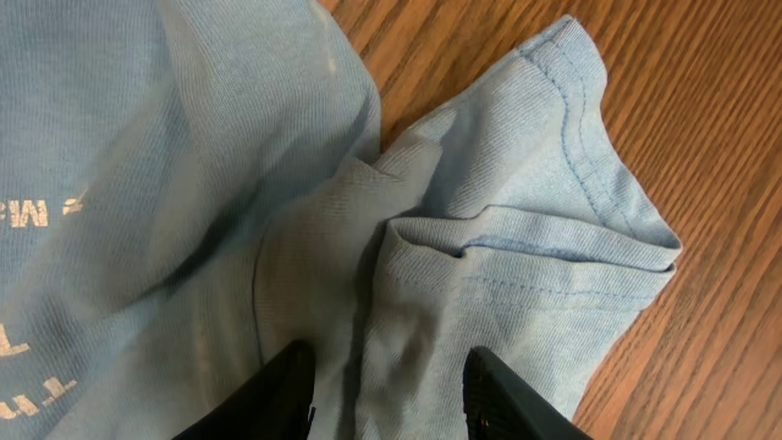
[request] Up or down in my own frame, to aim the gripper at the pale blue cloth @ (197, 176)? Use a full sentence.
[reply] In the gripper frame, the vertical direction toward the pale blue cloth @ (197, 176) is up.
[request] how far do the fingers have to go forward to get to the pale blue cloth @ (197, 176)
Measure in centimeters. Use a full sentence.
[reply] Depth-wise, along the approach, the pale blue cloth @ (197, 176) lies in front of the fingers by 1.5 centimeters.
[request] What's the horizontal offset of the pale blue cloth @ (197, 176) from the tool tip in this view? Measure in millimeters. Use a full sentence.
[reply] The side-to-side move that centers the gripper on the pale blue cloth @ (197, 176) is 44 millimeters to the left.
